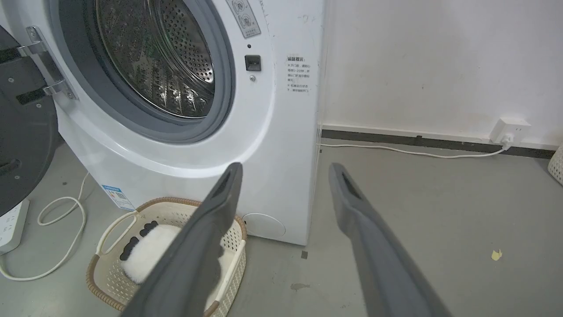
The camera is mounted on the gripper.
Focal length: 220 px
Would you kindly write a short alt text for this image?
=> Gripper fingers reaching towards an open washing machine with a laundry basket on the floor beside it.
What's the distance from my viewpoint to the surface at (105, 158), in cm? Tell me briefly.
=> Roughly 52.0 cm from the viewpoint.
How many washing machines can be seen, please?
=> One washing machine
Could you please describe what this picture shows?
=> A white front-loading washing machine stands open on a grey floor, with a woven basket holding a black-and-white item in front of it and two grey gripper fingers in the foreground.
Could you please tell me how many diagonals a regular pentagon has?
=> A regular pentagon has five diagonals.
